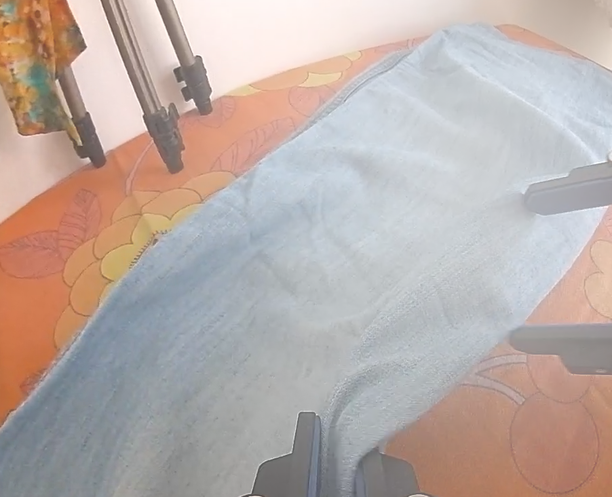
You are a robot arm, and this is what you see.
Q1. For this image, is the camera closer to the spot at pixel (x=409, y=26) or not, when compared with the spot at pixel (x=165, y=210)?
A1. no

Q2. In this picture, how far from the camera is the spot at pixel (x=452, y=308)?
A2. around 6.1 in

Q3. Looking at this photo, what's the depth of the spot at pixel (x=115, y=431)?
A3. around 6.1 in

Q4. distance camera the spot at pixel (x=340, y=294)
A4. around 7.8 in

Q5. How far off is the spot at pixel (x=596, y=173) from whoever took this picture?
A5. around 5.3 in

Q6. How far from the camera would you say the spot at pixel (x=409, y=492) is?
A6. around 3.1 in

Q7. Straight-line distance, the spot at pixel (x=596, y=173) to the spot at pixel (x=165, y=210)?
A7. around 10.2 in

